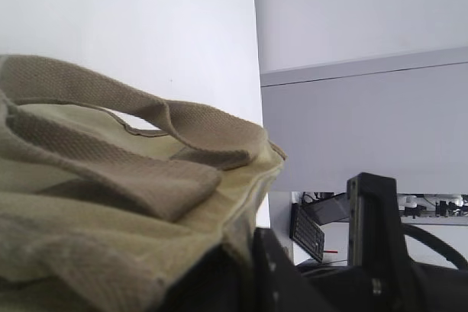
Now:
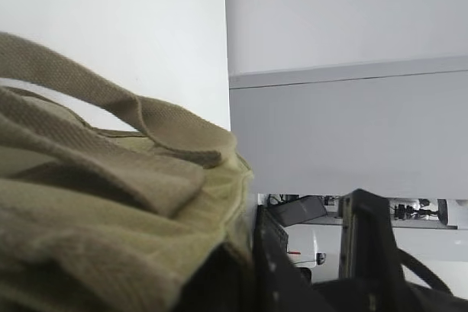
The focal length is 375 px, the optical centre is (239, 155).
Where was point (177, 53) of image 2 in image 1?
[209, 54]
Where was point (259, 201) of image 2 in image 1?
[294, 199]
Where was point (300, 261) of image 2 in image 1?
[337, 260]
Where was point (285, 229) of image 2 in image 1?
[320, 227]
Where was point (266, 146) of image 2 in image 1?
[299, 144]
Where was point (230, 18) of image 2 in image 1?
[261, 16]
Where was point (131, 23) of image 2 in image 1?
[164, 27]
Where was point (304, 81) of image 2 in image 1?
[337, 76]
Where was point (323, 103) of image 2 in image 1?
[357, 98]
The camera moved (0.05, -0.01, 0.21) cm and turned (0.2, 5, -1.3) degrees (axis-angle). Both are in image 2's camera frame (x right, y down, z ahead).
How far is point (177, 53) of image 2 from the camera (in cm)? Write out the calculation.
Match in image 1: (209, 54)
Lens distortion: small
With the camera's turn undone = (209, 54) rotated by (-0.2, -5, 1.3) degrees = (178, 53)
Parallax in x = 178 - 177 = 1 px, too small to triangulate
Depth by eye ≈ 51.6 cm
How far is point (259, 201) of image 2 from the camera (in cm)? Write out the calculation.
Match in image 1: (294, 199)
Lens distortion: small
With the camera's turn undone = (294, 199) rotated by (-0.2, -5, 1.3) degrees = (260, 201)
Parallax in x = 260 - 259 = 1 px, too small to triangulate
Depth by eye ≈ 125.5 cm
